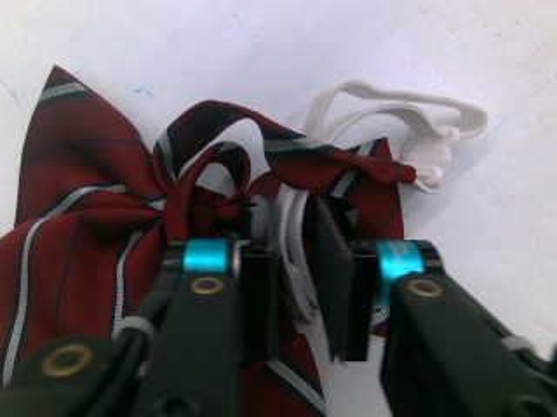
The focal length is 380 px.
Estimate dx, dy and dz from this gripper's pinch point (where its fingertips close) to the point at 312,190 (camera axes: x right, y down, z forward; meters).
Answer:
(0.005, -0.012, -0.022)

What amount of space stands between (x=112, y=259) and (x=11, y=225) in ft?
0.218

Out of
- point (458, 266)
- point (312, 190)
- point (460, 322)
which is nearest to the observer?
point (460, 322)

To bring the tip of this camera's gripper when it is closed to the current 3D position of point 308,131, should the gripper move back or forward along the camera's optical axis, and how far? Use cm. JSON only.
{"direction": "back", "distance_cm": 2.2}

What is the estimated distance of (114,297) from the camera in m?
0.096

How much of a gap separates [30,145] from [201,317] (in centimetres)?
10.3

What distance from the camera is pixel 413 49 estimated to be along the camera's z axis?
0.414 ft

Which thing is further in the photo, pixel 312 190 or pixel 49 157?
pixel 49 157

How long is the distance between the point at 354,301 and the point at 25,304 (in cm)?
8.7

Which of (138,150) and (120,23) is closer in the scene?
(138,150)

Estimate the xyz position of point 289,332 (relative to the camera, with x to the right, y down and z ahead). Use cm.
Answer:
(0.3, 3.2, 9.8)

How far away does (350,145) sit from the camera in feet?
0.413

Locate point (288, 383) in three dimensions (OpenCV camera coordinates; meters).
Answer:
(0.002, 0.047, 0.102)

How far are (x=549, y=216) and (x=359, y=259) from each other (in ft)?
0.263

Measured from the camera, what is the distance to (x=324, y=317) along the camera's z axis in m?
0.088

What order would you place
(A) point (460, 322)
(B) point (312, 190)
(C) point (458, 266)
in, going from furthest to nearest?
(C) point (458, 266) > (B) point (312, 190) > (A) point (460, 322)

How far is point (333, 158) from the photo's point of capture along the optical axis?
0.282 feet

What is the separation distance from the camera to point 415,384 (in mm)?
65

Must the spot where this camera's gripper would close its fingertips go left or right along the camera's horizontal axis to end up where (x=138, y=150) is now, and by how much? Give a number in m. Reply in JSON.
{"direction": "left", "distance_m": 0.043}

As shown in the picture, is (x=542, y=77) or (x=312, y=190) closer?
(x=312, y=190)

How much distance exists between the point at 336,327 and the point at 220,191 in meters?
0.054

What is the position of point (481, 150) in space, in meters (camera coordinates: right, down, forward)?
(0.064, -0.018, 0.122)

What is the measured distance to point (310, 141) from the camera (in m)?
0.085

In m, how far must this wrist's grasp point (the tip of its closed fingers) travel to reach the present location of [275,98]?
0.048

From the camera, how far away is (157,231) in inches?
3.89

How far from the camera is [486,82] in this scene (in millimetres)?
123
